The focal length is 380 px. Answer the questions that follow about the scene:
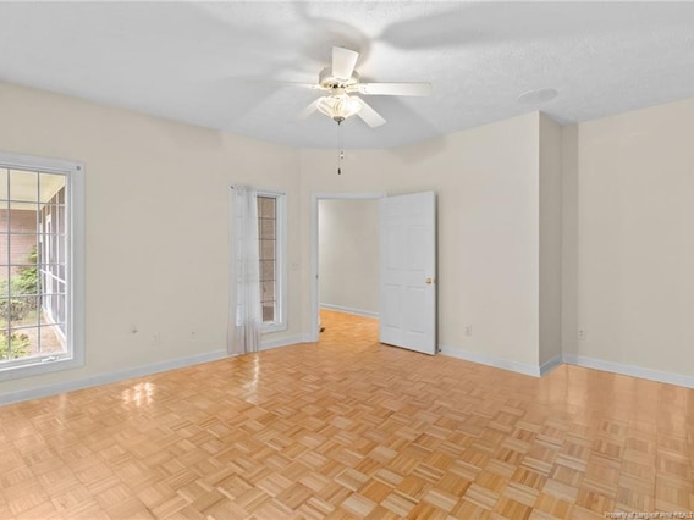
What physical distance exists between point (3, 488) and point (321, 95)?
137 inches

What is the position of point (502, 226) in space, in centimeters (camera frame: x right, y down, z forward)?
(172, -37, 421)

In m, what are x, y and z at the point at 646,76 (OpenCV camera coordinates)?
(2.42, -1.48, 3.08)

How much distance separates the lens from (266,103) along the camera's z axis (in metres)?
3.60

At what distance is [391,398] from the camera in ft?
11.0

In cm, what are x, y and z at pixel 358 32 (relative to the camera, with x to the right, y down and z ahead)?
(7, -144, 240)

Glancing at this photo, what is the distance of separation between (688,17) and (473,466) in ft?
9.82

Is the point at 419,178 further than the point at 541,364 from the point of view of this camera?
Yes

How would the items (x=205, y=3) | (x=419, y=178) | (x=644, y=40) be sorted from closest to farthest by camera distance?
(x=205, y=3)
(x=644, y=40)
(x=419, y=178)

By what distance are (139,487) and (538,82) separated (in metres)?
4.04

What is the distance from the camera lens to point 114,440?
2.63 metres

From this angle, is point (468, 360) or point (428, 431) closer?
point (428, 431)

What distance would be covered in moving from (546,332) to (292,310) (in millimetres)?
3145

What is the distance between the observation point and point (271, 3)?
6.96 feet

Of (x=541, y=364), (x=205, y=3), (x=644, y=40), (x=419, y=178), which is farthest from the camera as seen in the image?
(x=419, y=178)

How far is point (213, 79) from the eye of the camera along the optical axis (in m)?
3.12

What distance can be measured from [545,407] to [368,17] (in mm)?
3206

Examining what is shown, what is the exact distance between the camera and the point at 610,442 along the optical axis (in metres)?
2.59

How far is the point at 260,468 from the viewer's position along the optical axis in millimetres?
2305

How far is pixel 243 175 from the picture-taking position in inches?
188

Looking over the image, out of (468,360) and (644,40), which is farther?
(468,360)

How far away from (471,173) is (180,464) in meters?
3.98

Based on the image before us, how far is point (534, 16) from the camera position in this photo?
7.42ft
